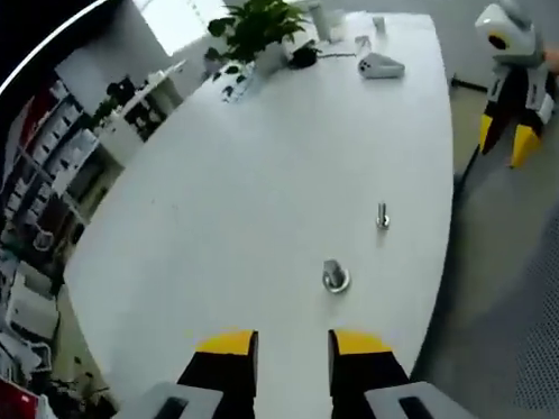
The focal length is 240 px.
1. Point (210, 83) — depth? Tell me briefly.
The camera is 116.0 centimeters from point (210, 83).
2. Which of the thinner bolt @ (383, 217) or the white table @ (251, 176) is the shorter distance from the camera? Tell me briefly.
That would be the thinner bolt.
3. Quick one: depth of point (90, 169)? Tell me briefly.
Estimated at 343.3 centimeters.
4. Depth reading at the short metal stud @ (336, 275)? Tell me briefly.
Looks like 28.4 centimeters.
5. distance camera point (461, 102)
Tell me briefly.
It's about 155.0 centimeters away.
6. Depth reading at point (449, 382)? Tell me briefly.
Close to 16.3 centimeters.
7. What is the distance between point (149, 181) and the thinner bolt @ (383, 217), measured point to point? Tell me briefly.
Just about 73.2 centimeters.
